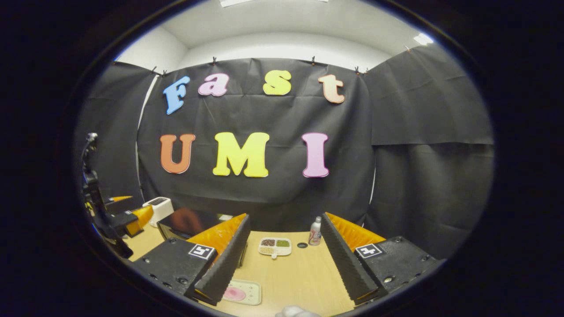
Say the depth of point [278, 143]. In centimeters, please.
About 85.2 centimeters.
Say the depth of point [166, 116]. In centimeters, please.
About 68.1 centimeters.
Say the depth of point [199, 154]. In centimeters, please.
About 77.2 centimeters.
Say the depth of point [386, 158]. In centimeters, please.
About 74.7 centimeters.
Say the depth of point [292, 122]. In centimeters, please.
About 85.7 centimeters.
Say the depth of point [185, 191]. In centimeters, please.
About 73.9 centimeters.
